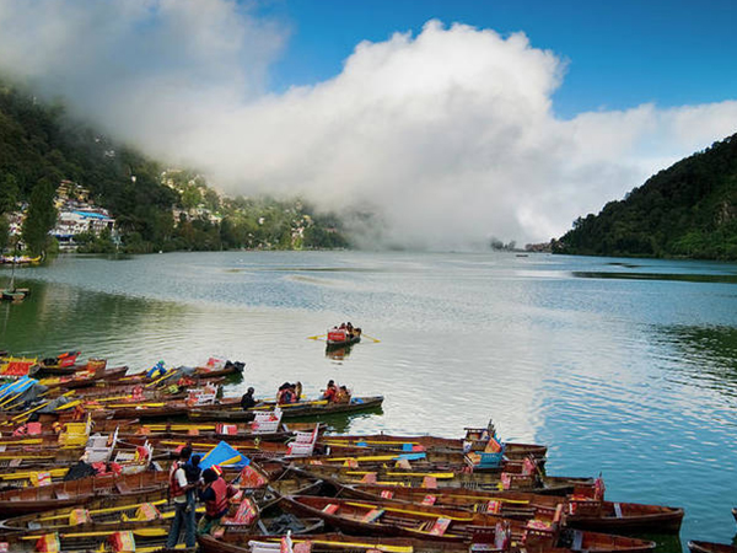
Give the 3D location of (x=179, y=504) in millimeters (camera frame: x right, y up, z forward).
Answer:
(-3892, -4703, 12148)

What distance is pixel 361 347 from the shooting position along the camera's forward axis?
41531 mm

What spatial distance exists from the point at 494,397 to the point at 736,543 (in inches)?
572

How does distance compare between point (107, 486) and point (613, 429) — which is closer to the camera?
point (107, 486)

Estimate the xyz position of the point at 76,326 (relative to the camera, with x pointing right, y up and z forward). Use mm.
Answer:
(-22134, -3774, 44656)

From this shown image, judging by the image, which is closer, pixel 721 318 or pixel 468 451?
pixel 468 451

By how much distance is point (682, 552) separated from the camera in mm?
14898

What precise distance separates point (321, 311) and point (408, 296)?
19866mm

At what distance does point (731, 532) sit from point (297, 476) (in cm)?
1201

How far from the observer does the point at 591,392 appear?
3123cm

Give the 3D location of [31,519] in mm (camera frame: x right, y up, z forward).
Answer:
(-7429, -5345, 12969)

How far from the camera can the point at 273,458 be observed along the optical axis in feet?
57.4

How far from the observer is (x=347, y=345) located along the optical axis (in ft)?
135

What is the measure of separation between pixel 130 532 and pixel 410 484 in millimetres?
7468

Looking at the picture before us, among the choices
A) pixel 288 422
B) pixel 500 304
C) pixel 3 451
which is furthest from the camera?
pixel 500 304

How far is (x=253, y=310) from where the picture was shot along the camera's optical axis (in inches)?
2279

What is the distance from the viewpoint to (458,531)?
13.6m

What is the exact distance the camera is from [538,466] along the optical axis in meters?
18.3

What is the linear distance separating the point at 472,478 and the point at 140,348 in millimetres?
27374

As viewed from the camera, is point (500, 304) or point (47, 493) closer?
point (47, 493)

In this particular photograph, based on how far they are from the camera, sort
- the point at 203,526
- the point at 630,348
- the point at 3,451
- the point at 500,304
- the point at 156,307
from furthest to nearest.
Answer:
the point at 500,304 > the point at 156,307 > the point at 630,348 > the point at 3,451 > the point at 203,526

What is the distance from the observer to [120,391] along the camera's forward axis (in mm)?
25406

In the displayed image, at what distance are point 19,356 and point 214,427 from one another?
66.3 ft
